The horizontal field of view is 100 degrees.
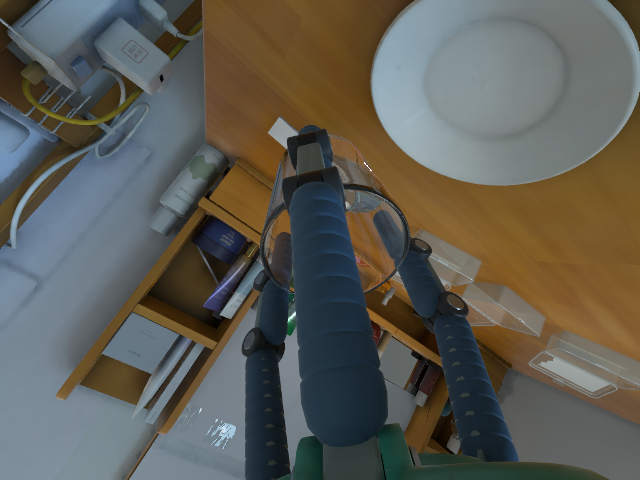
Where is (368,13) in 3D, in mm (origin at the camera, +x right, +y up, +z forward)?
(25, 119, 142)

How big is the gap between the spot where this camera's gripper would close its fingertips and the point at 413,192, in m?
0.13

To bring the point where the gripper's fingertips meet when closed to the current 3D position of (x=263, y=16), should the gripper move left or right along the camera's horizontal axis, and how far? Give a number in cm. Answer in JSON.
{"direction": "left", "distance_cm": 4.3}

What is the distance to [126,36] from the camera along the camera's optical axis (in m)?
0.27

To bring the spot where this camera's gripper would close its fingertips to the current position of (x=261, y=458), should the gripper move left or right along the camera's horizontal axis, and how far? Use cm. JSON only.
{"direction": "left", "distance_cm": 2.6}

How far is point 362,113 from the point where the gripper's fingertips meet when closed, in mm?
91

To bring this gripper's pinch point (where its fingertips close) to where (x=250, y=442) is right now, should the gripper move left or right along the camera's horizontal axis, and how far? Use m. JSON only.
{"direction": "left", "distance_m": 0.031}

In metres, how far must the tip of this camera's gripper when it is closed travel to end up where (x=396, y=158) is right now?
0.10

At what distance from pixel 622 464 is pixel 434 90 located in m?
0.88

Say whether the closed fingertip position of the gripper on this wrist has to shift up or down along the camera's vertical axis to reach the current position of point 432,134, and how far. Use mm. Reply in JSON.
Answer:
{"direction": "up", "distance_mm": 49}

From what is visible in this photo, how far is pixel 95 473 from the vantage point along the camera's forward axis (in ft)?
1.62

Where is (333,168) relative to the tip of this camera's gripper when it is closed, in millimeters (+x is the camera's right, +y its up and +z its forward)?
(-1, 4, -93)

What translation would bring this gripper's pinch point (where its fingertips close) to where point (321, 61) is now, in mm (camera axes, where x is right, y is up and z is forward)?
(-4, 105, 11)

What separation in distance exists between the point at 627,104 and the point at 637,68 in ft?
0.04

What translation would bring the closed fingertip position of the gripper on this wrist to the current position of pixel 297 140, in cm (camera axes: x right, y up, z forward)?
(-1.5, 2.4, -6.1)

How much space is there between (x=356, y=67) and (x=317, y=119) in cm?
7.7

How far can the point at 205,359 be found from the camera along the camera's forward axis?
479 millimetres

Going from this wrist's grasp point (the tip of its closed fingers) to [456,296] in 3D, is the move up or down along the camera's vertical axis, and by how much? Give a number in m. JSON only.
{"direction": "down", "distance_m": 0.045}

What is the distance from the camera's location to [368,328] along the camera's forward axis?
5.3 centimetres

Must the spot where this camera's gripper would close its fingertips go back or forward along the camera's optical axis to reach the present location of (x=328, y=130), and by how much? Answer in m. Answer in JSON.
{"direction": "forward", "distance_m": 0.078}
